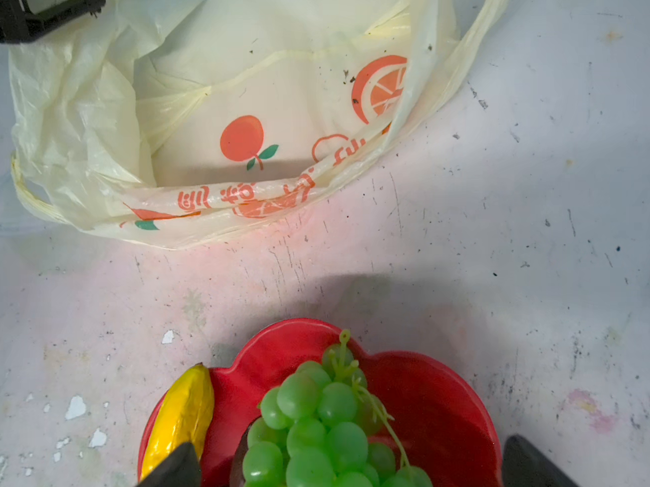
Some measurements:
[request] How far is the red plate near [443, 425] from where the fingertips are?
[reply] ~11.2 cm.
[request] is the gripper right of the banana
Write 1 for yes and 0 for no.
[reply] 1
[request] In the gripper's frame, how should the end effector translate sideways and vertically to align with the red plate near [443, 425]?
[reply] Right: 5.5 cm; down: 7.1 cm.
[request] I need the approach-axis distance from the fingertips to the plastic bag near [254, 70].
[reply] ~31.2 cm.
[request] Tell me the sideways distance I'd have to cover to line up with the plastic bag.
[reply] Left: 8.6 cm.
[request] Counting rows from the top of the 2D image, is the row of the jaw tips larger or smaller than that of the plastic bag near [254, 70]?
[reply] Larger.
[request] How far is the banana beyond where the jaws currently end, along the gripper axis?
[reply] ~7.5 cm.
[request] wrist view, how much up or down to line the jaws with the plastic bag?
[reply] Up: 9.8 cm.
